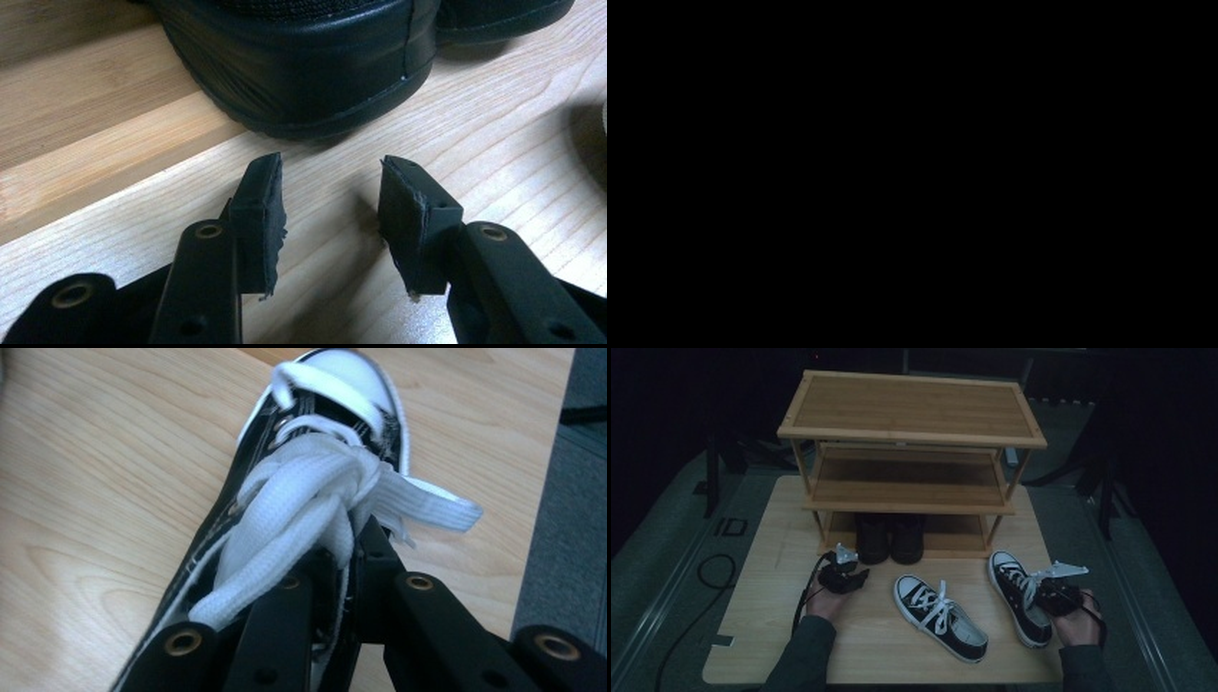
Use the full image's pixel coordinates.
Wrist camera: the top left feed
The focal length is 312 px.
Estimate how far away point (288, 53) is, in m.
0.079
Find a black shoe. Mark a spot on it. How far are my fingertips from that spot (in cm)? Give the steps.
Where the fingertips would meet: pixel (329, 192), depth ≈ 11.4 cm
Black shoe: pixel (308, 64), depth ≈ 8.1 cm
Ahead = object depth - fingertip depth = 8.1 - 11.4 = -3.3 cm
Right of the fingertips ≈ -0.8 cm
Down from the fingertips ≈ -3.6 cm
Straight-line distance = √(ahead² + right² + down²) = √((-3.3)² + (-0.8)² + (-3.6)²) = 4.9 cm
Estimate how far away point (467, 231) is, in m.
0.067
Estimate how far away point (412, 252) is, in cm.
7.4
